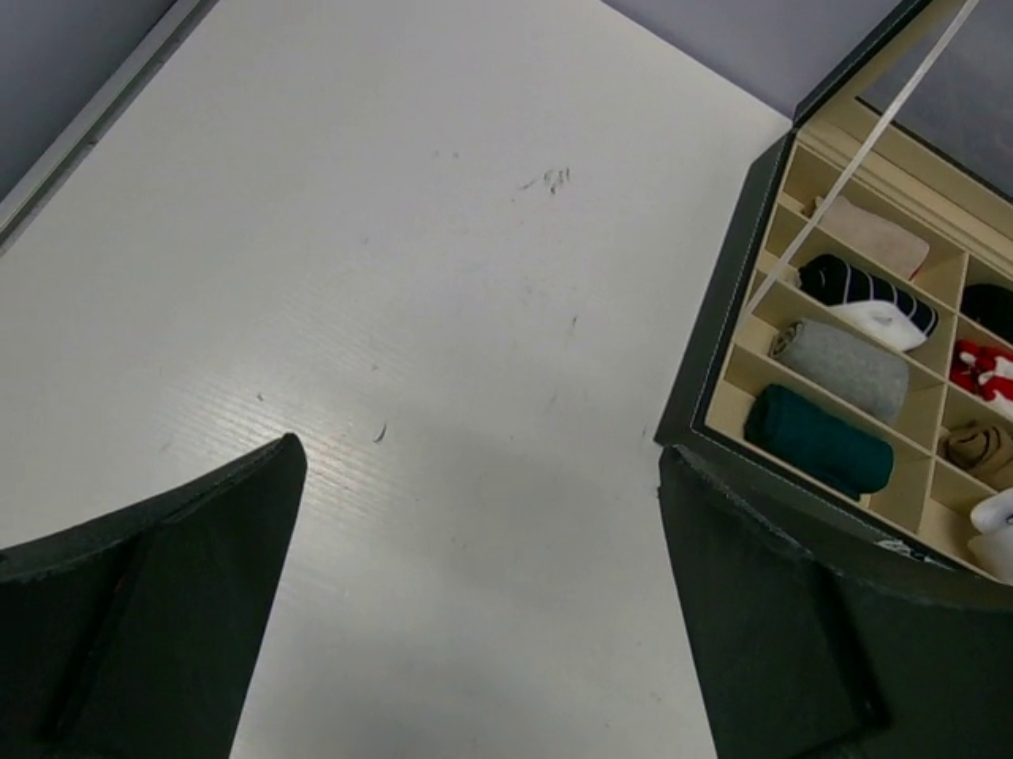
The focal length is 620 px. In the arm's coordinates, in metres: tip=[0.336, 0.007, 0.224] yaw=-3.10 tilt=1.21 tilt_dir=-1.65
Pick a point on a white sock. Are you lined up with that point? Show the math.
White sock: at (880, 320)
Spot straight below the gripper: (380, 524)
Offset right in the image ~ 0.317 m
Offset up in the image ~ 0.142 m
Image right, in the arm's axes = (cos(yaw), sin(yaw)) = (cos(-3.10), sin(-3.10)) = (-0.999, -0.042)
Image up, in the arm's axes = (-sin(yaw), cos(yaw)) = (0.042, -0.999)
Move = offset right * image right + offset up * image up = 0.317 * (-0.999, -0.042) + 0.142 * (0.042, -0.999) = (-0.311, -0.155) m
New position = tip + move = (0.336, 0.007) + (-0.311, -0.155) = (0.025, -0.148) m
Distance to move = sqrt((-0.311)**2 + (-0.155)**2) = 0.347 m
Lined up (within 0.02 m)? 0.347 >= 0.02, so no
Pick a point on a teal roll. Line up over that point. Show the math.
Teal roll: at (849, 459)
Spot straight below the gripper: (380, 524)
Offset right in the image ~ 0.278 m
Offset up in the image ~ 0.045 m
Image right, in the arm's axes = (cos(yaw), sin(yaw)) = (cos(-3.10), sin(-3.10)) = (-0.999, -0.042)
Image up, in the arm's axes = (-sin(yaw), cos(yaw)) = (0.042, -0.999)
Move = offset right * image right + offset up * image up = 0.278 * (-0.999, -0.042) + 0.045 * (0.042, -0.999) = (-0.276, -0.057) m
New position = tip + move = (0.336, 0.007) + (-0.276, -0.057) = (0.060, -0.050) m
Distance to move = sqrt((-0.276)**2 + (-0.057)**2) = 0.282 m
Lined up to begin with (within 0.02 m)? 0.282 >= 0.02, so no
